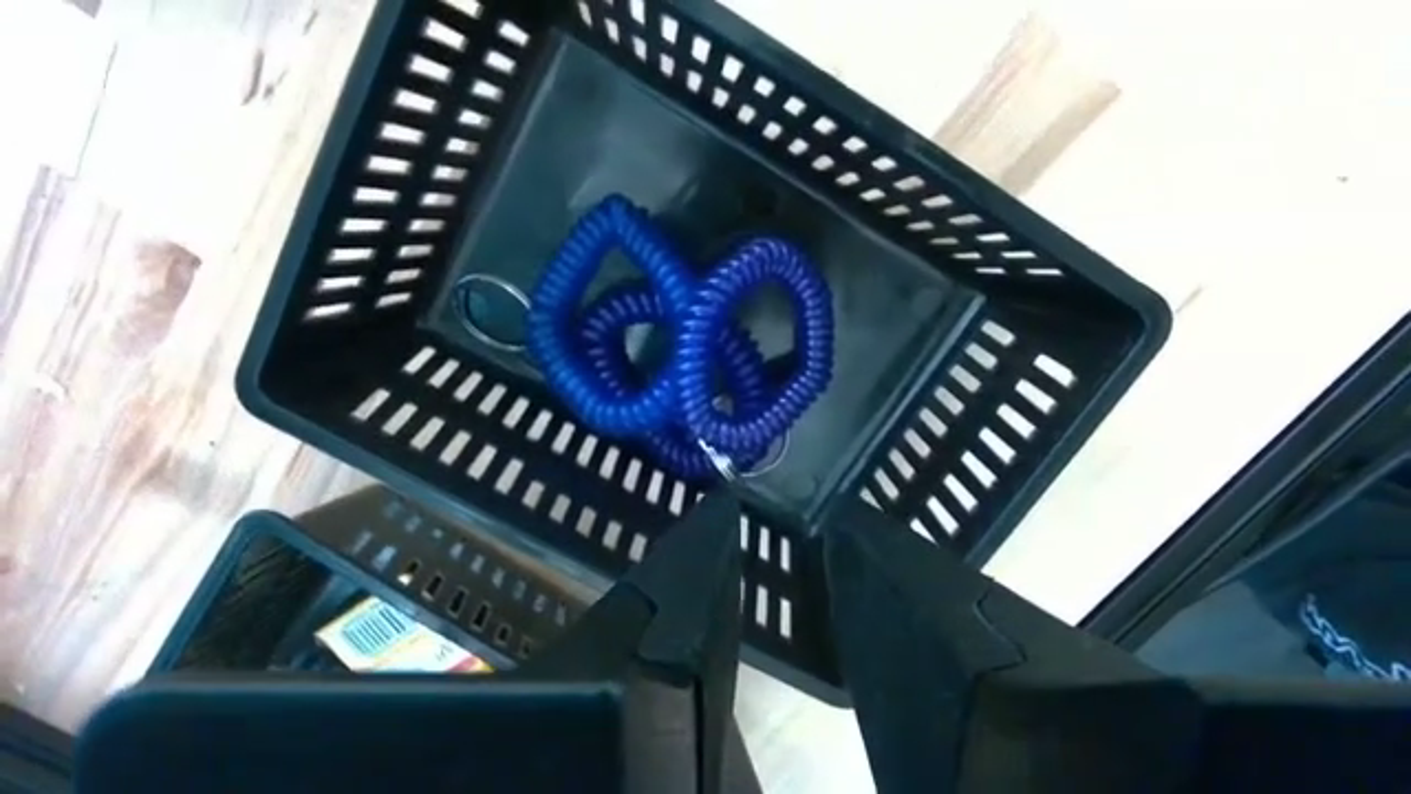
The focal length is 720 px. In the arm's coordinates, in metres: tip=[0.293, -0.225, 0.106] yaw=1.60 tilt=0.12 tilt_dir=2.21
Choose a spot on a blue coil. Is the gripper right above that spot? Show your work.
Blue coil: pixel (664, 409)
Going straight down, the gripper lands at: (725, 405)
Error right in the image ≈ -0.014 m
Error up in the image ≈ -0.001 m
Image right, in the arm's axes = (cos(yaw), sin(yaw)) = (cos(1.60), sin(1.60)) = (-0.029, 1.000)
Image up, in the arm's axes = (-sin(yaw), cos(yaw)) = (-1.000, -0.029)
Move = error right × image right + error up × image up = -0.014 × (-0.029, 1.000) + (-0.001) × (-1.000, -0.029) = (0.001, -0.014) m
New position = tip + move = (0.293, -0.225) + (0.001, -0.014) = (0.294, -0.239) m
Distance to move = √(0.001² + (-0.014)²) = 0.014 m
Lined up (within 0.02 m)? 0.014 < 0.02, so yes
